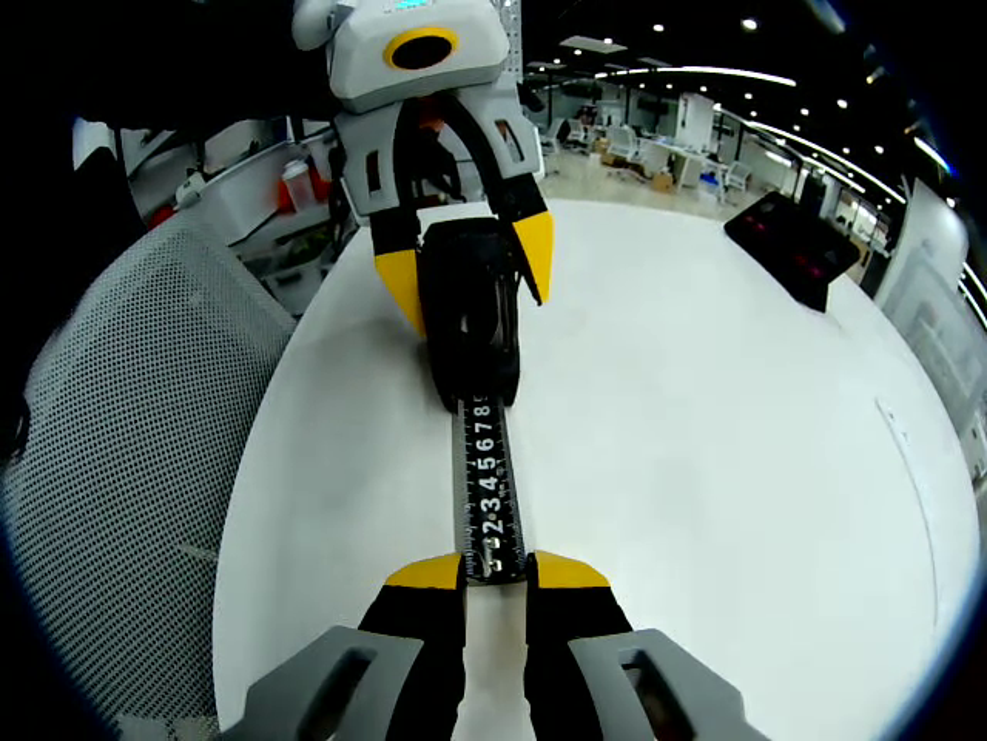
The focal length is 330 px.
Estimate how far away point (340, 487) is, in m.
0.149
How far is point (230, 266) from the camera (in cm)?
19.8
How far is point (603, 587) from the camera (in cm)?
7.6
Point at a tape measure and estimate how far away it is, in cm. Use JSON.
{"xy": [491, 539], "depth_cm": 11.9}
